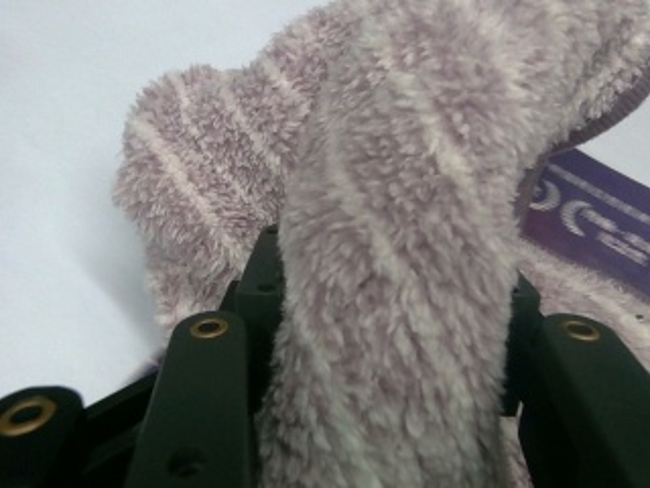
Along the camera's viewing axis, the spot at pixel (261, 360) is 7 cm out.
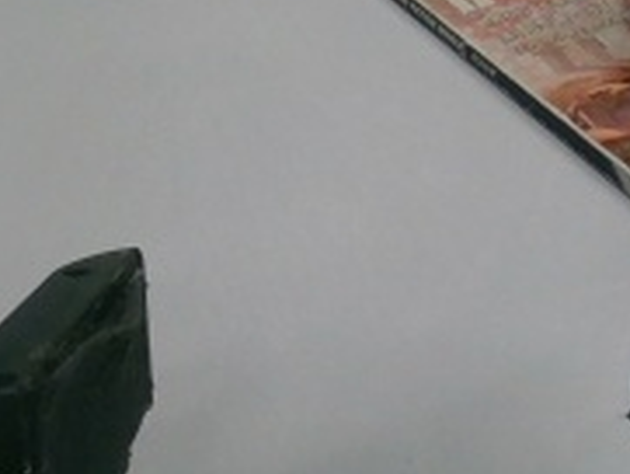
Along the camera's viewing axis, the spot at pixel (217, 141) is 21 cm out.
